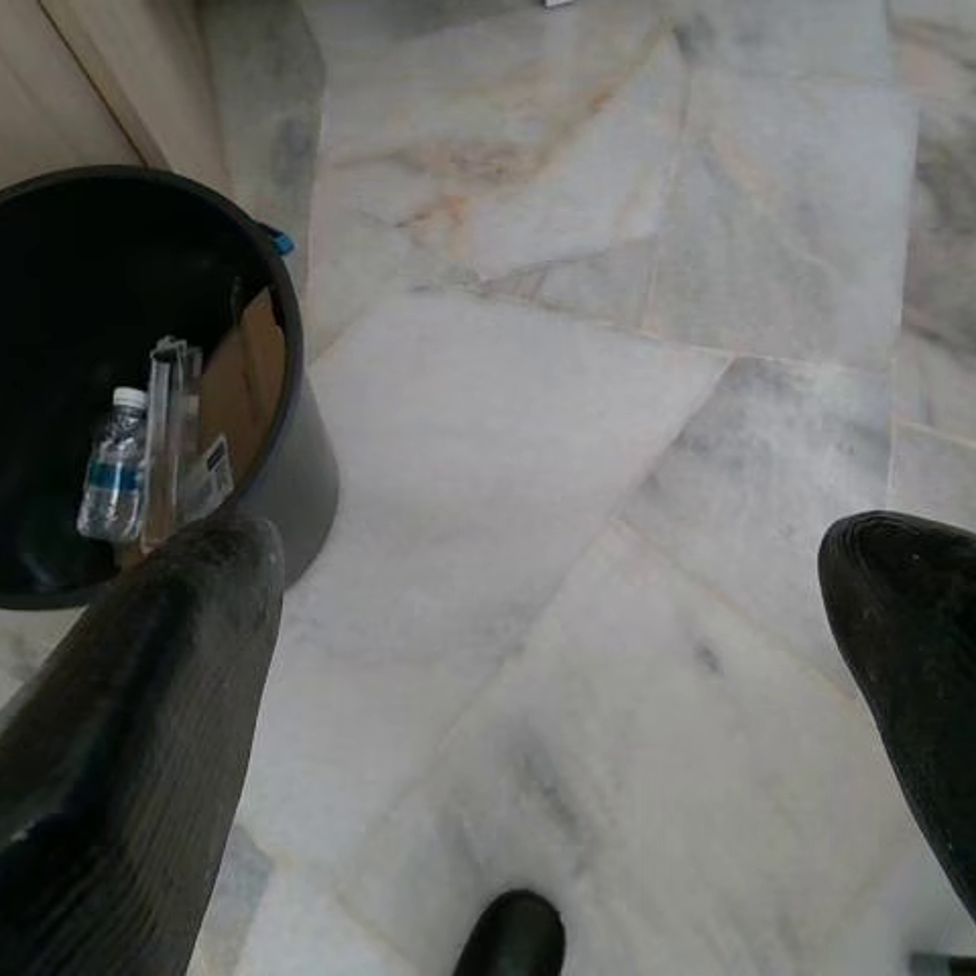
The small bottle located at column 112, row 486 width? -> 4.7 centimetres.
